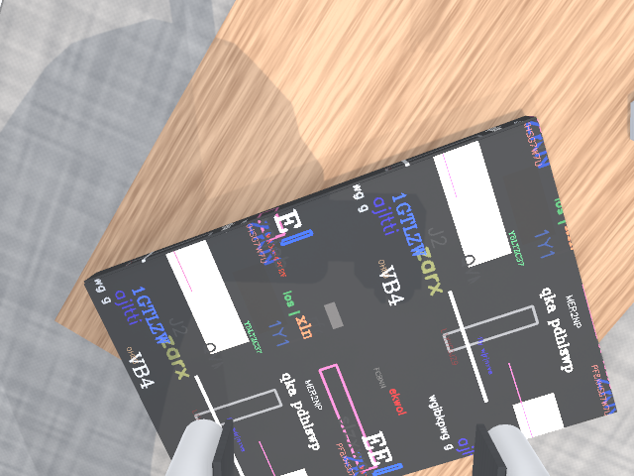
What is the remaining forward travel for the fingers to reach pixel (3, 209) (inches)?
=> Around 4.5 in
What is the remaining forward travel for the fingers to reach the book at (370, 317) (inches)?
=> Around 3.7 in
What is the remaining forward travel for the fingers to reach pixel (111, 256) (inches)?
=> Around 4.4 in
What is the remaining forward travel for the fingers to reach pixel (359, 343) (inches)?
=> Around 3.7 in
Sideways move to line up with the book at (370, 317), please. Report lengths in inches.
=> 0.5 in right
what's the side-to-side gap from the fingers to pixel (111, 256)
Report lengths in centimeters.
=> 10.4 cm left
